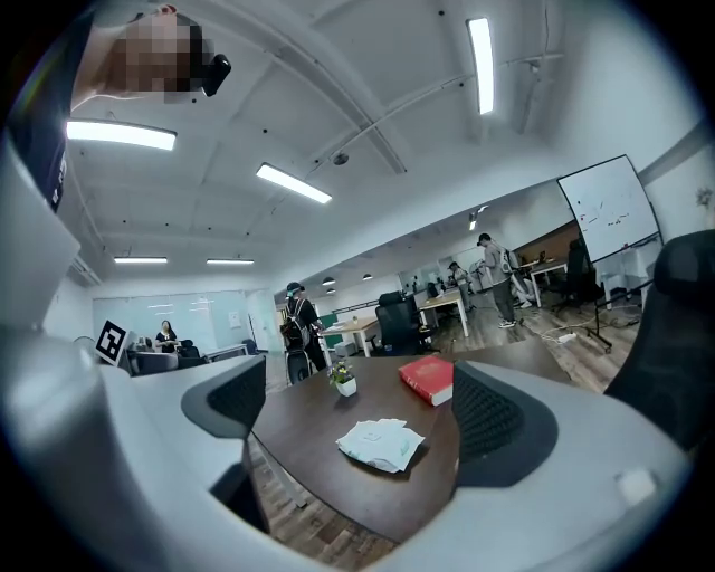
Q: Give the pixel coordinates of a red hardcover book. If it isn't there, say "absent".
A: (427,380)
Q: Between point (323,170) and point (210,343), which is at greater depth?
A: It would be point (210,343).
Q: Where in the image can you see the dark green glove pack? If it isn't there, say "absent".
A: absent
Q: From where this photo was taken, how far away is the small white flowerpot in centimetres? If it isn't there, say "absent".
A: Approximately 65cm.
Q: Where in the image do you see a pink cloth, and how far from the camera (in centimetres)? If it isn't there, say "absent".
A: absent
